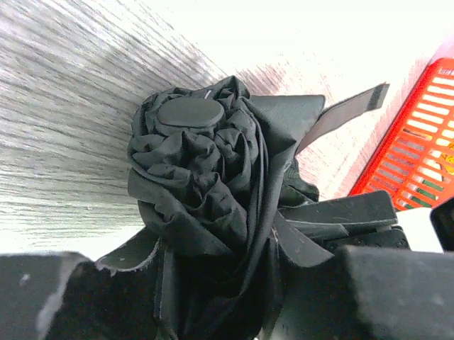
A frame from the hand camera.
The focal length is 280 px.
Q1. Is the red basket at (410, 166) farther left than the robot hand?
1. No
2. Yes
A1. 1. No

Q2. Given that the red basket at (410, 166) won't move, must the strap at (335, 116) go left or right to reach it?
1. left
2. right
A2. 2. right

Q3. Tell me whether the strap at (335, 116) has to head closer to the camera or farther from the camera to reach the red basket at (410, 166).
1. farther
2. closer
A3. 1. farther

